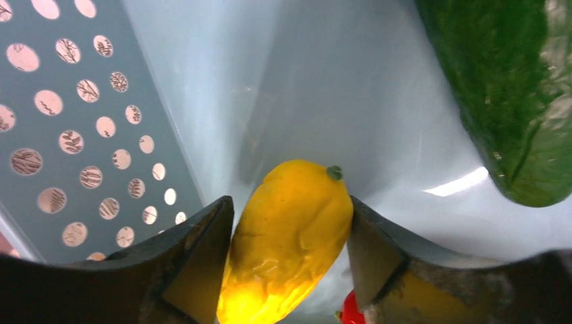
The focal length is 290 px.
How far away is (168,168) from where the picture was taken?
0.151 m

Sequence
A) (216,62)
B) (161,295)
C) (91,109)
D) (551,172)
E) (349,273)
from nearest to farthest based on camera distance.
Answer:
1. (161,295)
2. (551,172)
3. (91,109)
4. (216,62)
5. (349,273)

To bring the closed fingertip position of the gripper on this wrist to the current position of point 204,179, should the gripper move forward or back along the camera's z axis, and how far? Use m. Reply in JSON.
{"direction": "forward", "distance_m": 0.022}

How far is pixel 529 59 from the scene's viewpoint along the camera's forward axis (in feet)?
0.247

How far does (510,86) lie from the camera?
82mm

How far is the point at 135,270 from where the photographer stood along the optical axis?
0.057 m

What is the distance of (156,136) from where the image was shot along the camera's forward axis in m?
0.145

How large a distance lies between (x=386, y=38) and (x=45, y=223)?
0.459 ft

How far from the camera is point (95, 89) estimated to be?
0.115 m

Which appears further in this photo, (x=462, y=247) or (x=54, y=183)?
(x=462, y=247)

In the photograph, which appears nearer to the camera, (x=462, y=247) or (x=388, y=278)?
(x=388, y=278)

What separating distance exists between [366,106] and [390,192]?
4.6 centimetres

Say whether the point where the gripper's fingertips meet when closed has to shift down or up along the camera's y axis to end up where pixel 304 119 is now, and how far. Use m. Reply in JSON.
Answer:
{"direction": "up", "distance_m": 0.040}

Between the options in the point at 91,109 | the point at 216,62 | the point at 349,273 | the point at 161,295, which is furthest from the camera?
the point at 349,273

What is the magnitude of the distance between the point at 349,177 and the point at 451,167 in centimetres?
4.7

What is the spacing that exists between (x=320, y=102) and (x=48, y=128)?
4.10 inches

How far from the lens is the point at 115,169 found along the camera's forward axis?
4.78 inches

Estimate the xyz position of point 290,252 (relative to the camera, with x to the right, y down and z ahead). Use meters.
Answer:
(0.001, 0.033, 0.113)

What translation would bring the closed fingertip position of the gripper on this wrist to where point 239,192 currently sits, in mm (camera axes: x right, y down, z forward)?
(-28, -2, 20)

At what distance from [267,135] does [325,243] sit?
6.1cm

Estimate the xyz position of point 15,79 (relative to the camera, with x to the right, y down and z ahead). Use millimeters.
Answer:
(-86, -27, 91)

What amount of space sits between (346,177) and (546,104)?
83mm

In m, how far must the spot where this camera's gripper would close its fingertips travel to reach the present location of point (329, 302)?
0.092

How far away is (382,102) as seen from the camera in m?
0.127

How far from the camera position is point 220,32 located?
12.9 cm

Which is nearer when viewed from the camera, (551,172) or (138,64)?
(551,172)

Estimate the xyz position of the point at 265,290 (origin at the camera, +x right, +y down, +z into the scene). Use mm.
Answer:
(-9, 50, 116)
